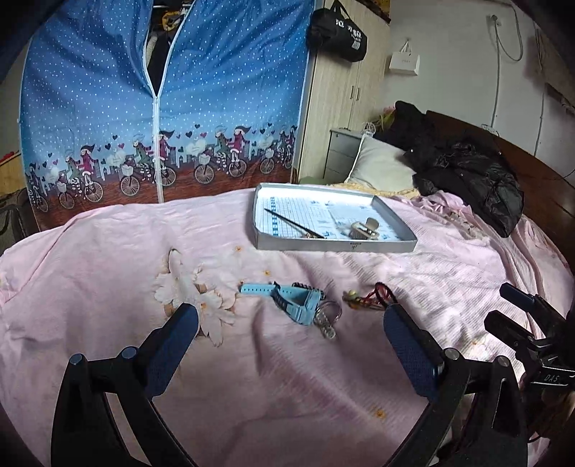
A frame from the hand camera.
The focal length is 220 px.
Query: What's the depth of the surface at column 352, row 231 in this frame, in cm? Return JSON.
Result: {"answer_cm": 44.5}
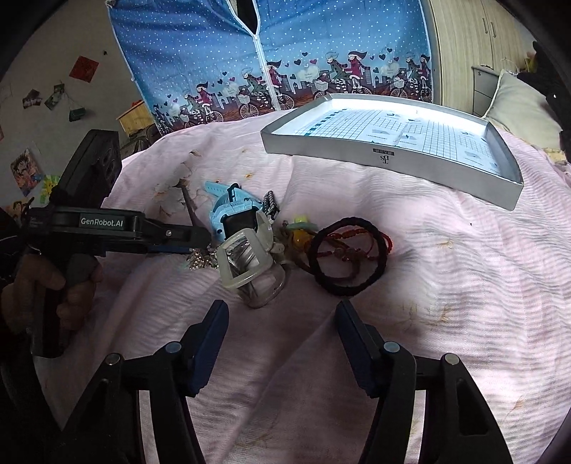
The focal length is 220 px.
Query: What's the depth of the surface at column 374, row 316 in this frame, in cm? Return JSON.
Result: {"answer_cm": 11.6}
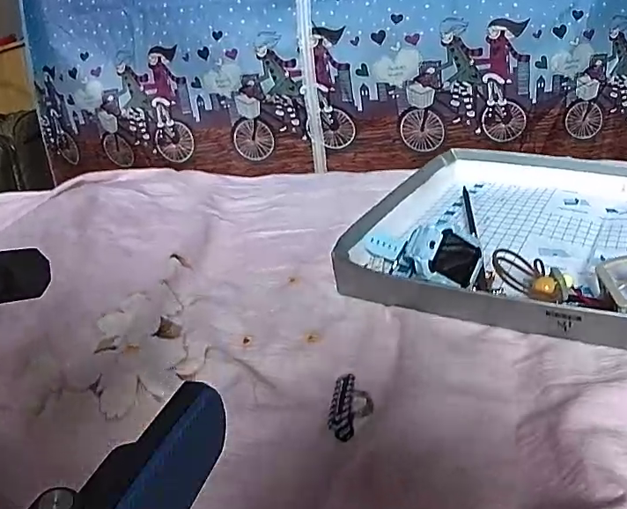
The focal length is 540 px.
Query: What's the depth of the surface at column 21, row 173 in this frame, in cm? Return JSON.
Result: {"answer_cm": 131.8}
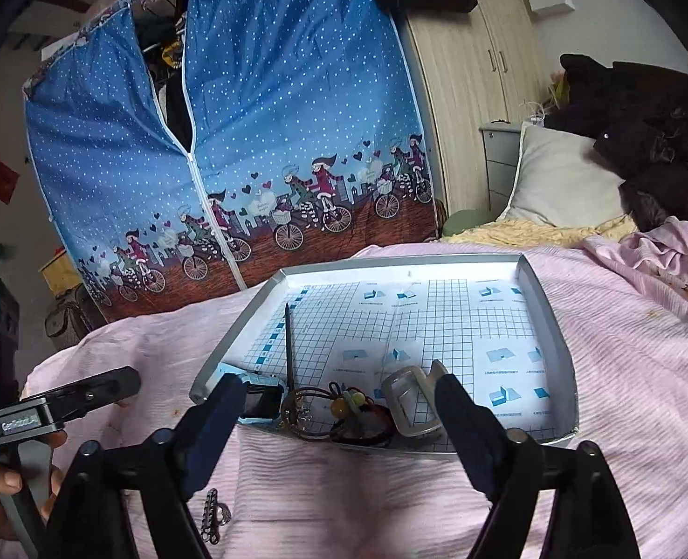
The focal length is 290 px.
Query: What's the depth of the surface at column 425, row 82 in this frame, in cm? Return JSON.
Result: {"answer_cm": 82.7}
